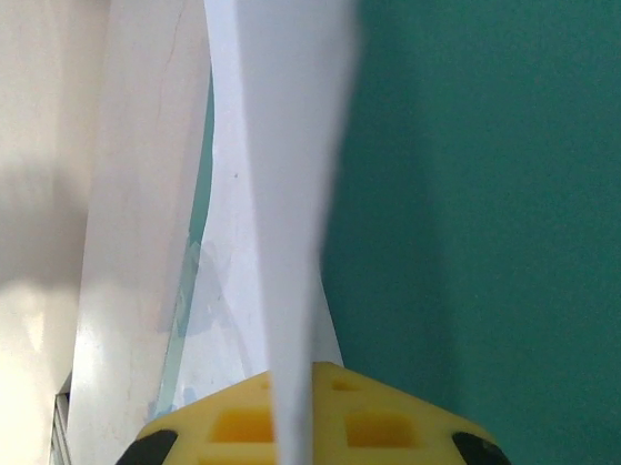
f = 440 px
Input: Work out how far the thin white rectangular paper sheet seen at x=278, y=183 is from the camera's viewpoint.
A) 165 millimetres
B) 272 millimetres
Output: A)
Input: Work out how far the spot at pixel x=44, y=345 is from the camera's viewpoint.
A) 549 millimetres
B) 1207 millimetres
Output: A)
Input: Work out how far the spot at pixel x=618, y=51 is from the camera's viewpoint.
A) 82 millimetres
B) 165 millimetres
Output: A)
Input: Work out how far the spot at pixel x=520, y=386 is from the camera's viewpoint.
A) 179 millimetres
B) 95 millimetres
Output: B)
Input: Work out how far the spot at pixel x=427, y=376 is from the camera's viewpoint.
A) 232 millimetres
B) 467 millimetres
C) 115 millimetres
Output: C)
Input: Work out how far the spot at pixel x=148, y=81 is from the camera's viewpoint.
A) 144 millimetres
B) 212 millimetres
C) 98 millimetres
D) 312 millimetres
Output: D)
